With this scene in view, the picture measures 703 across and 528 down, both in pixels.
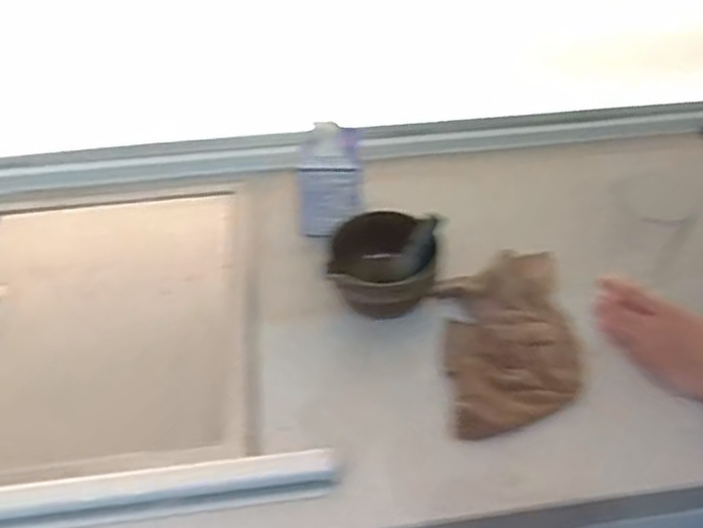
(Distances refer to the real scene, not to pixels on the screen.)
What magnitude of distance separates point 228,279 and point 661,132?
56.0cm

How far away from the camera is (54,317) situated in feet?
2.546

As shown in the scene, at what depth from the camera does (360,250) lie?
2.496 feet

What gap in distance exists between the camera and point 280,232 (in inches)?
32.93

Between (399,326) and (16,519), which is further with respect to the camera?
(399,326)

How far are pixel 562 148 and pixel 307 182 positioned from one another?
0.333m

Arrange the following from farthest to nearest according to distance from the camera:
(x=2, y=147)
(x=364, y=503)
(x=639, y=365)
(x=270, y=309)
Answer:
(x=2, y=147)
(x=270, y=309)
(x=639, y=365)
(x=364, y=503)

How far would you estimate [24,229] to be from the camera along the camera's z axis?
86.4 centimetres

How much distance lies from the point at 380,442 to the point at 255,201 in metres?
0.365

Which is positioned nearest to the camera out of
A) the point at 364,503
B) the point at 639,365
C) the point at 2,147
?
the point at 364,503

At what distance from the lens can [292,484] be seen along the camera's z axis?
60.1 centimetres

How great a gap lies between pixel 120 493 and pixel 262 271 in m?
0.284

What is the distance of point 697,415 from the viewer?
0.630m

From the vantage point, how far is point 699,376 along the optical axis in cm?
62.4

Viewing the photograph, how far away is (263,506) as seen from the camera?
59.3 cm

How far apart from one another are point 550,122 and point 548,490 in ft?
1.607

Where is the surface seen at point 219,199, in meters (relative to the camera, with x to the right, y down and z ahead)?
(-0.165, -0.081, 0.907)

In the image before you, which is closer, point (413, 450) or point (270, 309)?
point (413, 450)

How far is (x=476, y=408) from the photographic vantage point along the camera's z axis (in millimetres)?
632

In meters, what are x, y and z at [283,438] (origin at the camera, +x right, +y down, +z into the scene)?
(-0.061, 0.156, 0.650)

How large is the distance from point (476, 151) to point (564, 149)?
11.1cm

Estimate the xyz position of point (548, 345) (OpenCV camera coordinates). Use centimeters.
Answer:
(18.6, 7.7, 67.2)

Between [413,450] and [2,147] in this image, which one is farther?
[2,147]
